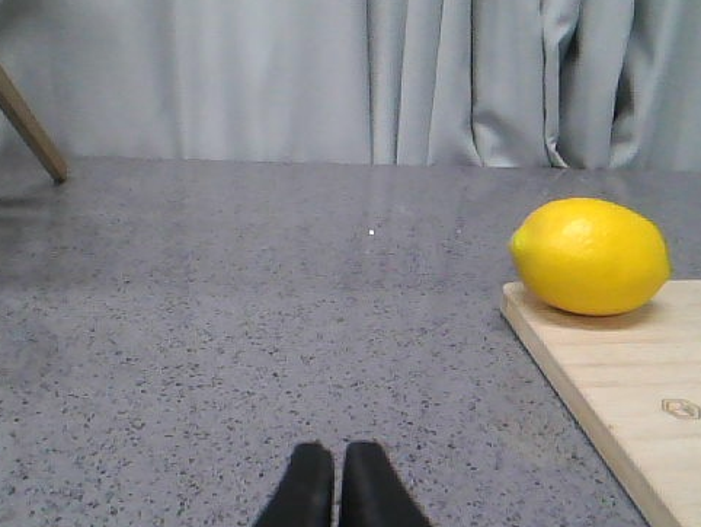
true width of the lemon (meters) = 0.08
